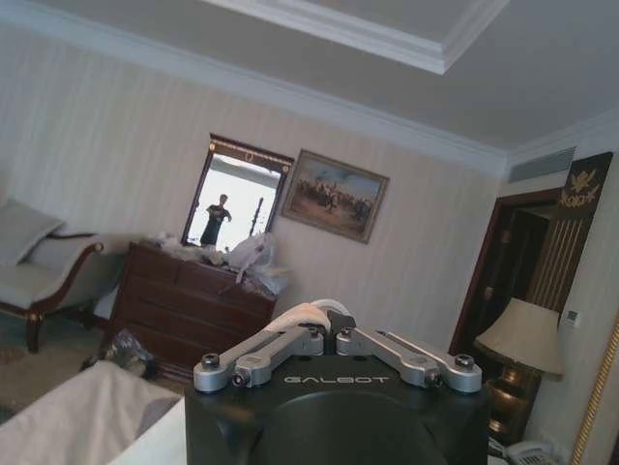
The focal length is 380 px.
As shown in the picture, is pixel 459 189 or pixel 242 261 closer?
pixel 242 261

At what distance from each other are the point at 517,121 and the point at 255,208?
6.855ft

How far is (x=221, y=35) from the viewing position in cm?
271.6

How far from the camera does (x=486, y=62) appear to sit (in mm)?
2056

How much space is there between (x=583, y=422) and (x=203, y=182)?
293.9cm

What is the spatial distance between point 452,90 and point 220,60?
190.2cm

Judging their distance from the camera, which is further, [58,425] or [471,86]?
[471,86]

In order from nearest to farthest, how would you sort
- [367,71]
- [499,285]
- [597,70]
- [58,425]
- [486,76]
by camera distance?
[58,425], [597,70], [486,76], [367,71], [499,285]

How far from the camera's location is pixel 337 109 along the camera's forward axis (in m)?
3.297

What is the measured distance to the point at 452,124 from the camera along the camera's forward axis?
3.057 meters

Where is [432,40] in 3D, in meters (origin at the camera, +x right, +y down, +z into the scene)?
(0.747, -1.145, 2.222)

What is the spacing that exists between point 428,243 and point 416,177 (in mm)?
586

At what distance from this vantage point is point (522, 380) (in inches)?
78.88

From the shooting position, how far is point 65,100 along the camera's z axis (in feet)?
10.741

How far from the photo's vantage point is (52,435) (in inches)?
39.26

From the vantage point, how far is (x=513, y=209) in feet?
10.219

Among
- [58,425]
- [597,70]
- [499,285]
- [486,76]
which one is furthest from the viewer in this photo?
[499,285]

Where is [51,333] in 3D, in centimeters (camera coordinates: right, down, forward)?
(-194.9, 75.9, 288.3)

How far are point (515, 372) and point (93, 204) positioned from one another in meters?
3.384

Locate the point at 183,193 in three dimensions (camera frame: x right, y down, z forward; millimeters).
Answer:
(-1064, -360, 3293)

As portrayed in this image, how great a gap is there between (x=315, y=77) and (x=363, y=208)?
3.746ft

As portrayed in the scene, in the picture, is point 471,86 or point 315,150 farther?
point 315,150

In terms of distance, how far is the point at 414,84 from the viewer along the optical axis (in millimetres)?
2574
